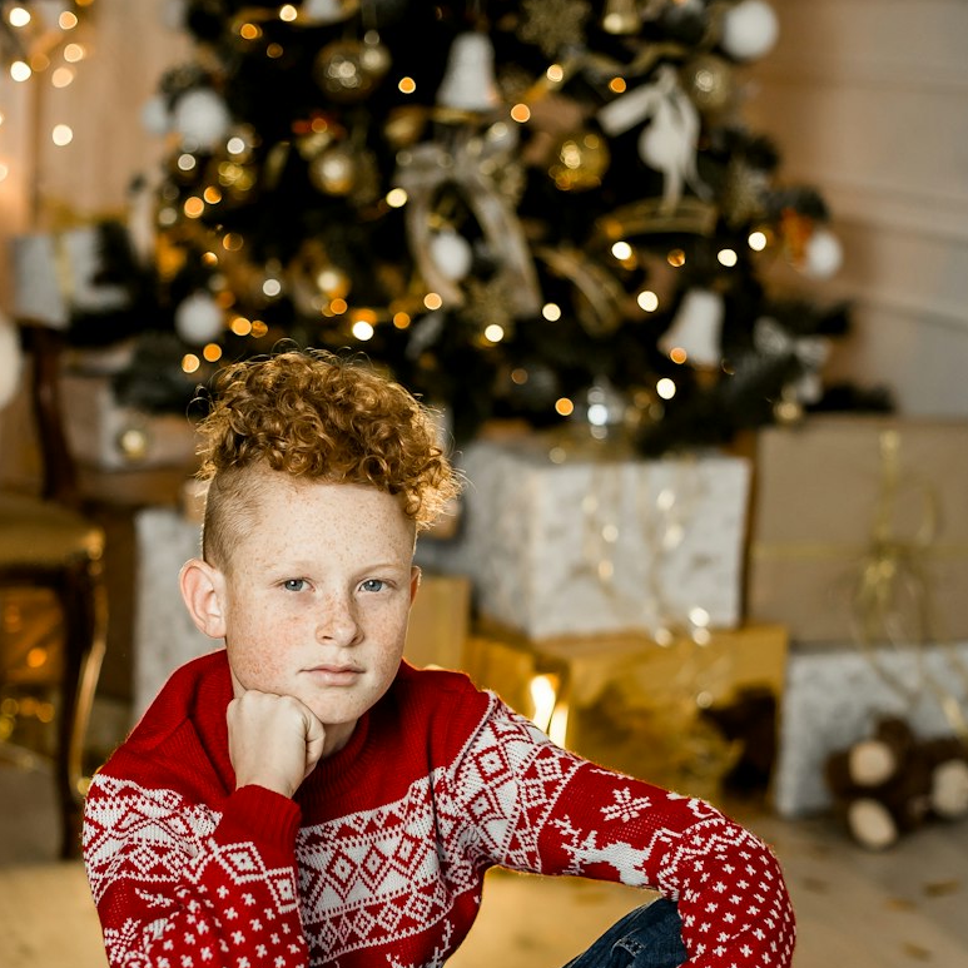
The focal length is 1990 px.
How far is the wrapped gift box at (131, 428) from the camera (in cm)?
353.3
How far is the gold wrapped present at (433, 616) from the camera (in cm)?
310.2
